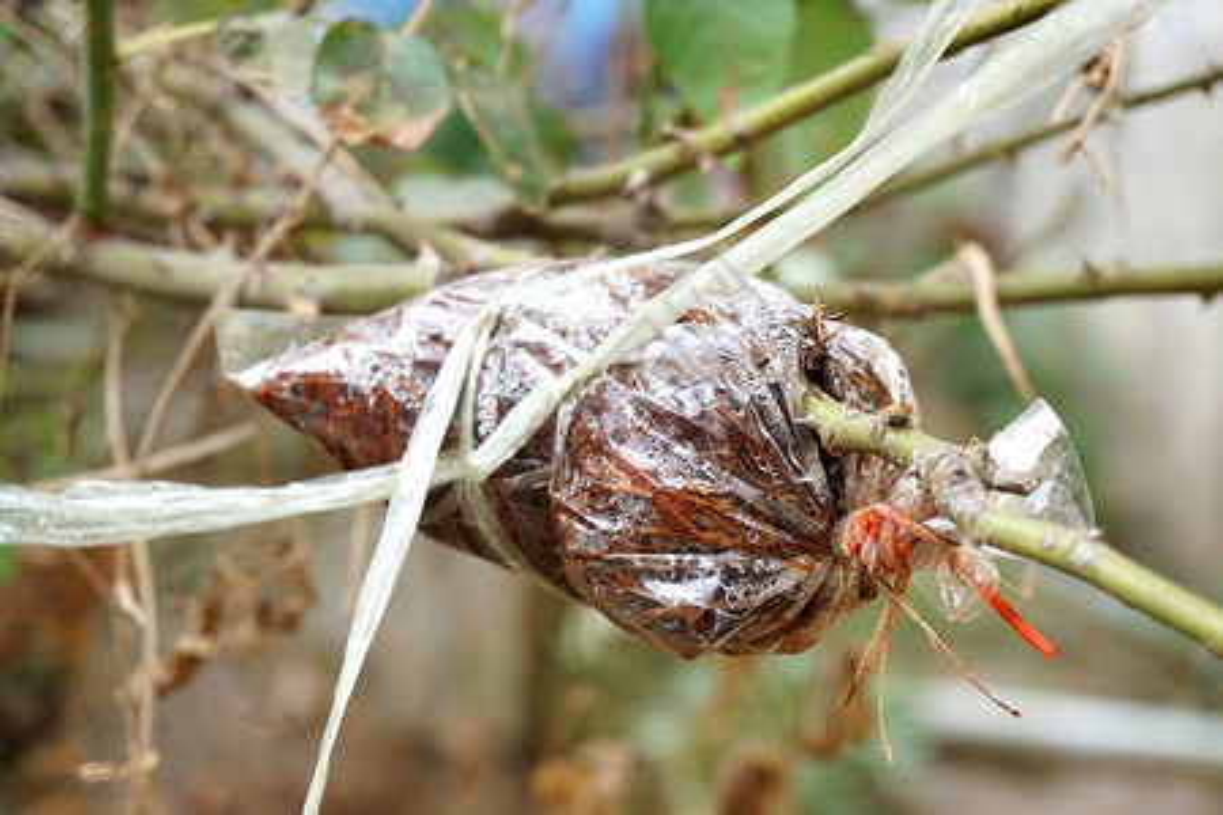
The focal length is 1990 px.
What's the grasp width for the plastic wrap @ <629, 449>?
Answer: 6.0 cm
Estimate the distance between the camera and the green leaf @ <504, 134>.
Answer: 46.1 cm
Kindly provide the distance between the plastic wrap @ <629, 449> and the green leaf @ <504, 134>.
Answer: 14.2 cm
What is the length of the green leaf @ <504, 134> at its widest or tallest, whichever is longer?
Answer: 3.6 cm
